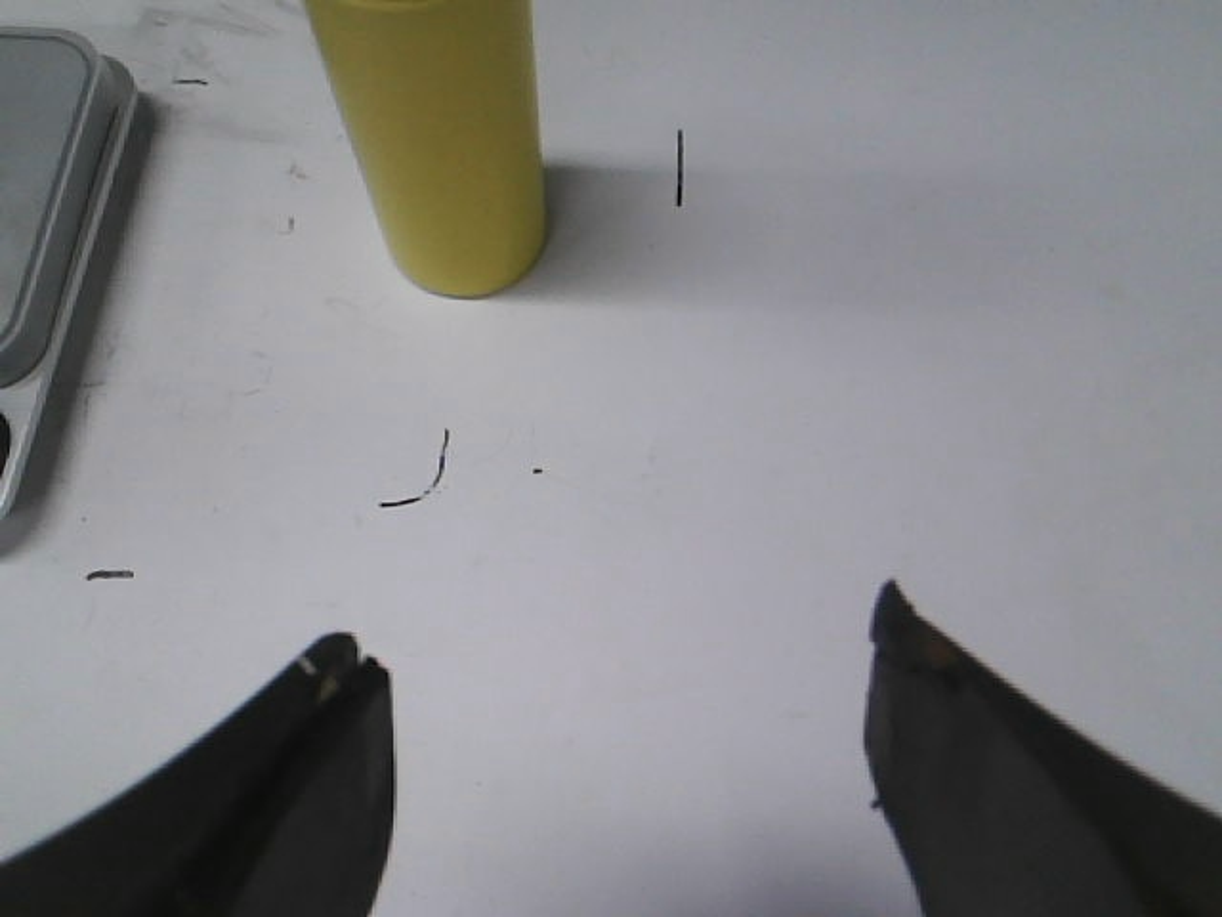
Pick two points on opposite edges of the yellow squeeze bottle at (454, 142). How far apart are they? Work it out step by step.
Real size ≈ 5.8 cm
Edge pixels: (355, 150), (537, 137)
Size in the image = √((537 - 355)² + (150 - 137)²) = 182 px
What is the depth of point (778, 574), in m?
0.326
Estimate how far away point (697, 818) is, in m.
0.295
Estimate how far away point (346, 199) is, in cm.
38.3
